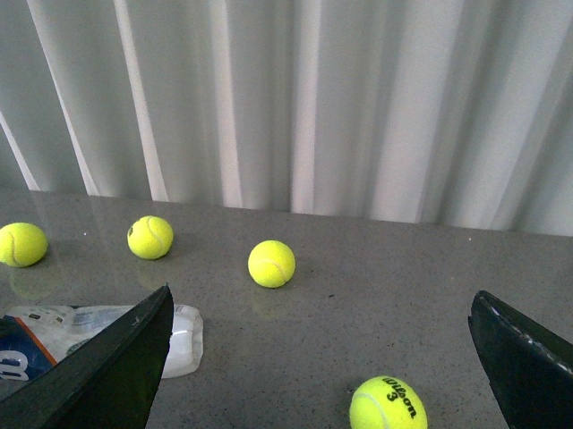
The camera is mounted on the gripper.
I'd like to know the distance between the spot at pixel (x=268, y=59) and the spot at pixel (x=18, y=412). Give it in millimetres. -> Somewhere around 591 mm.
If I'm looking through this camera, how far away is the spot at pixel (x=268, y=59)? Give it in millimetres. -> It's about 573 mm away.
How far off is the spot at pixel (x=18, y=412) from whoever took this picture? Give it in millimetres. -> Around 59 mm.
How far back from the lens is the spot at pixel (x=203, y=81)? Give it in millimetres. -> About 609 mm from the camera.
distance camera the spot at pixel (x=557, y=113)
Give it in millimetres. -> Around 562 mm.
Which of the spot at pixel (x=559, y=216) and the spot at pixel (x=129, y=272) is at the greater distance from the camera? -> The more distant is the spot at pixel (x=559, y=216).
The spot at pixel (x=203, y=81) is how far from the spot at pixel (x=557, y=113)? Give it in millimetres. -> Somewhere around 579 mm.
What's the depth of the spot at pixel (x=462, y=269) in this frame? Give it in millimetres. -> About 563 mm from the camera.
